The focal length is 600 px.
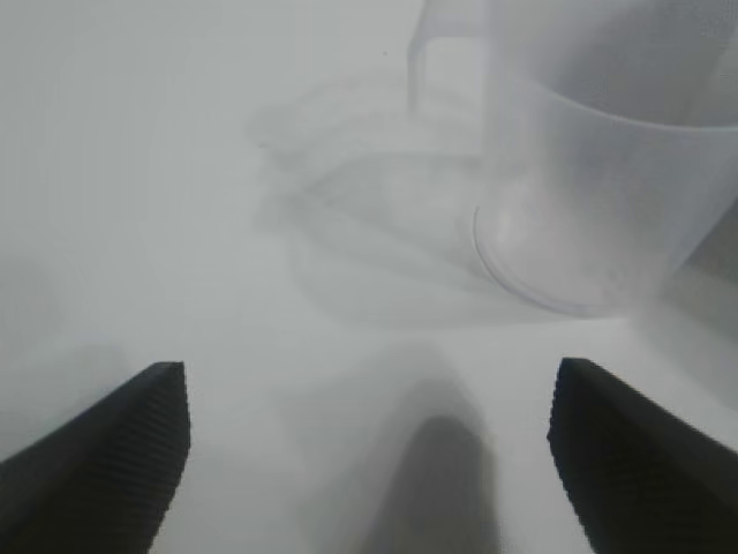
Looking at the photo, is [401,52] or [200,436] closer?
[200,436]

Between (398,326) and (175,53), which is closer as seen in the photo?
(398,326)

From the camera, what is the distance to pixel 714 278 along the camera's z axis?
0.601 ft

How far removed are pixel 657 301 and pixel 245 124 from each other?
0.165 m

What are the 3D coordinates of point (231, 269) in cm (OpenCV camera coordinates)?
(-4.9, 0.3, 20.1)

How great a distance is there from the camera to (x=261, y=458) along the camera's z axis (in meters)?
0.164

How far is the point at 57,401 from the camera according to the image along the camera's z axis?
0.589ft

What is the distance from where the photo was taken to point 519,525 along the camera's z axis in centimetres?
14.9

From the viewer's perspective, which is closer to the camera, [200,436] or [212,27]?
[200,436]

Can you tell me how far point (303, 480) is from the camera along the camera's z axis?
160mm

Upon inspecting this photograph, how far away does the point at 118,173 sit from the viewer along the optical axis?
231 millimetres

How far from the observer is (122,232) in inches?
8.42

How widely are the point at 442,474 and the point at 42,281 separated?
14.8cm

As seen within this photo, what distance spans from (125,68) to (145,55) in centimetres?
1.1

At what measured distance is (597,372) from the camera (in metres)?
0.112

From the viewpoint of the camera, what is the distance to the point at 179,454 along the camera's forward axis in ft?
0.386

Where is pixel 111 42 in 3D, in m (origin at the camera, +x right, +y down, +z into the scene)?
(-0.122, -0.101, 0.277)

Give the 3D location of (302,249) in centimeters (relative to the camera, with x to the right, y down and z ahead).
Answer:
(-2.5, -0.4, 20.4)

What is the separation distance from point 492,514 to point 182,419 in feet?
0.268

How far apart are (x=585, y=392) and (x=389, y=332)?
0.083 meters

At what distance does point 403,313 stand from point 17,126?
185 millimetres
